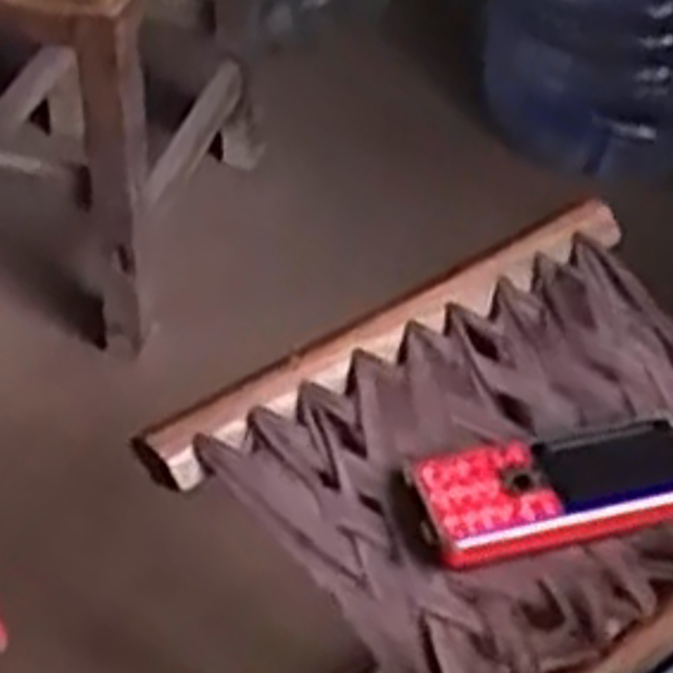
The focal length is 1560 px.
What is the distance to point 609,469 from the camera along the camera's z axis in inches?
26.28

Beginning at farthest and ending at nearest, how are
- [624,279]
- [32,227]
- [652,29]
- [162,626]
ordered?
[652,29] > [32,227] > [162,626] > [624,279]

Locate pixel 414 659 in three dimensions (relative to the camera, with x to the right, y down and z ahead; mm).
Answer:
(31, 127, 621)

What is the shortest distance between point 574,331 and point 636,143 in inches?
25.84

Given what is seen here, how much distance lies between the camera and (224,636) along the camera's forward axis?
0.942 metres

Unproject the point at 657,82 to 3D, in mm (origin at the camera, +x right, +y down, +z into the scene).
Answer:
(286, -226, 1373)

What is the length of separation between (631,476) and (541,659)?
0.320 feet

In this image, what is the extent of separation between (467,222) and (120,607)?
59.2 cm

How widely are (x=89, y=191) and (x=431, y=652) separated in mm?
628

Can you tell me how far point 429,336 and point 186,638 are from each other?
30.6cm

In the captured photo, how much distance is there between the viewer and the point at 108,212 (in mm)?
1141

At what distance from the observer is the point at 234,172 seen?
1480mm

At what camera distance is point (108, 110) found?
1.053m

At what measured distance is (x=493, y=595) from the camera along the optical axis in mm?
642

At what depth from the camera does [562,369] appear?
2.477ft

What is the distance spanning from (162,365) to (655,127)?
506 mm

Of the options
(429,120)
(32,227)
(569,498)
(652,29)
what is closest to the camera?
(569,498)

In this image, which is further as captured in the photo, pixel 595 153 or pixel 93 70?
pixel 595 153

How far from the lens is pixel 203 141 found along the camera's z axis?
1.322 metres

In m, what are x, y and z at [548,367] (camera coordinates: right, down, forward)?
(0.102, 0.015, 0.751)

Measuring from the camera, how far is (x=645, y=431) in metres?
0.697

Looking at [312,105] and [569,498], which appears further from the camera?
[312,105]

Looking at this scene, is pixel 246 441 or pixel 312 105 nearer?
pixel 246 441
